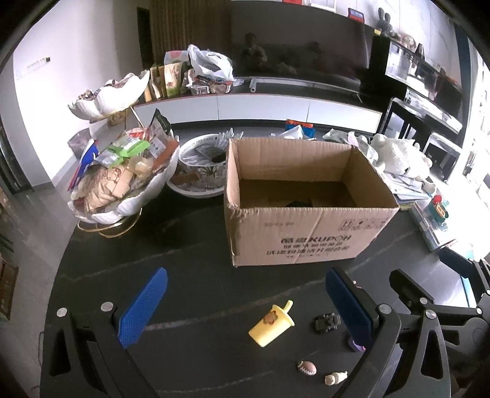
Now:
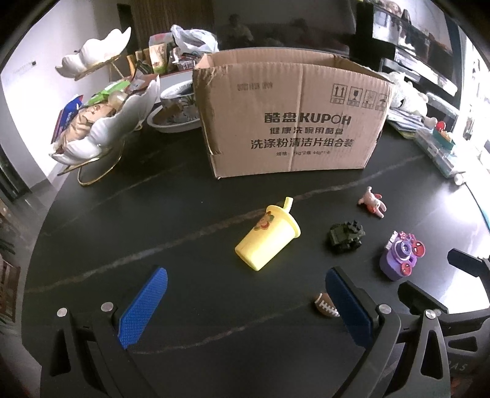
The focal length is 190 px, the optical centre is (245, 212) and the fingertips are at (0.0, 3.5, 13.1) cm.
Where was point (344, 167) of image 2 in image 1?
[338, 259]
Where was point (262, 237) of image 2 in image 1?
[268, 329]
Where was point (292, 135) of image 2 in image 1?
[300, 248]
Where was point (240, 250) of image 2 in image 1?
[253, 335]
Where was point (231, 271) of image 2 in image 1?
[244, 344]
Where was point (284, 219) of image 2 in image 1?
[285, 319]
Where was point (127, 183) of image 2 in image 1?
[150, 249]
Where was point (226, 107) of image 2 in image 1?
[252, 234]
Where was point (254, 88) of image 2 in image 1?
[278, 225]
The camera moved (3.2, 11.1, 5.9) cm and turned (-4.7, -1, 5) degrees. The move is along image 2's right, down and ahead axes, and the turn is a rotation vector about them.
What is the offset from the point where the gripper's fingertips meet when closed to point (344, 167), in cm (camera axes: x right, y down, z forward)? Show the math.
Same point in image 1: (338, 259)
Lens distortion: too large to triangulate
Depth ≈ 24.8 cm
Right of the camera ≈ 14.6 cm
Down from the camera ≈ -6.7 cm
Offset = (right, down, depth) - fingertips = (14.6, -6.7, 24.8) - (0.0, 3.5, 13.1) = (14.6, -10.2, 11.7) cm
Is that point where the fingertips would close? no
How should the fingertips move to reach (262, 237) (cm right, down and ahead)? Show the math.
Same point in image 1: (268, 329)
Lens distortion: too large to triangulate
Depth ≈ 16.6 cm
Right of the camera = (x - centre x) * depth / focal length = (262 - 245) * 16.6 / 190 = 1.5 cm
Down from the camera = (y - centre y) * depth / focal length = (237 - 212) * 16.6 / 190 = 2.2 cm
Offset = (right, down, depth) - fingertips = (1.5, 2.2, 16.6) - (0.0, 3.5, 13.1) = (1.5, -1.3, 3.5) cm
Is that point where the fingertips would close? no
